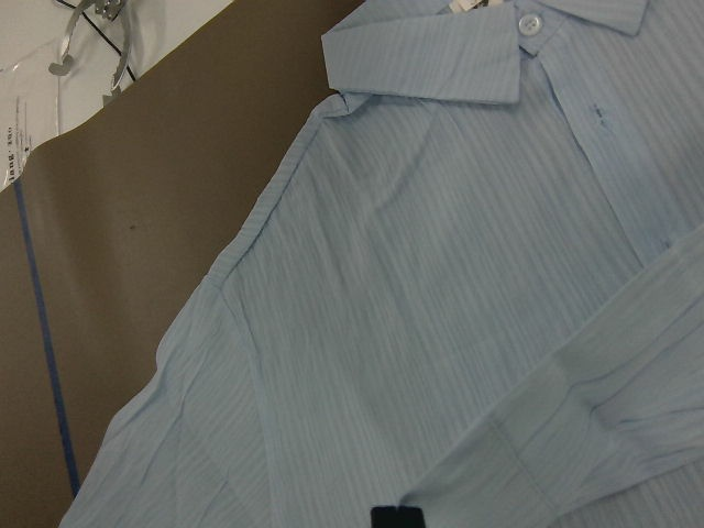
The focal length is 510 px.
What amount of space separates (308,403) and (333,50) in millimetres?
227

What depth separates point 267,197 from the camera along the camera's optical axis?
1.138 ft

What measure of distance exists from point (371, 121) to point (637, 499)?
0.811 ft

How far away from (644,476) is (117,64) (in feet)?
2.080

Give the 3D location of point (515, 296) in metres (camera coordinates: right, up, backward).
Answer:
(0.085, -0.018, -0.268)

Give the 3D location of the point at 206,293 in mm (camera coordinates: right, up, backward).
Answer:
(-104, -22, -360)

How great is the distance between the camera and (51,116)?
625 mm

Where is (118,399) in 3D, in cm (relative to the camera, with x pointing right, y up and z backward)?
(-17.7, -10.4, -38.4)

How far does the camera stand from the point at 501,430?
8.01 inches

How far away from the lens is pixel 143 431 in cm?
36.8

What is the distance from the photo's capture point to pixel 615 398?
0.745ft

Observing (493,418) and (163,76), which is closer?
(493,418)

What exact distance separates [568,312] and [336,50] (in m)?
0.216

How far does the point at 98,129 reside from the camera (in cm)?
43.2

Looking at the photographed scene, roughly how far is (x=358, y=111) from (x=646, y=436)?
238mm

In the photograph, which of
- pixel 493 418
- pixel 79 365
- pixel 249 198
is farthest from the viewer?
pixel 79 365

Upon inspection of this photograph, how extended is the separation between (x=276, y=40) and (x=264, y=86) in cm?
3.4

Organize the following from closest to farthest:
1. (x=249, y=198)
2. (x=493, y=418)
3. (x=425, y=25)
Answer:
(x=493, y=418) → (x=425, y=25) → (x=249, y=198)

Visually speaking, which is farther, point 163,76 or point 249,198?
point 163,76

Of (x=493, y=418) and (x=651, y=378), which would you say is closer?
(x=493, y=418)

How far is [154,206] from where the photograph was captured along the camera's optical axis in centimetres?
39.3

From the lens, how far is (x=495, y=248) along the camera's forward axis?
0.908 feet

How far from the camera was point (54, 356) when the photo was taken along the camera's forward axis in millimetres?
420
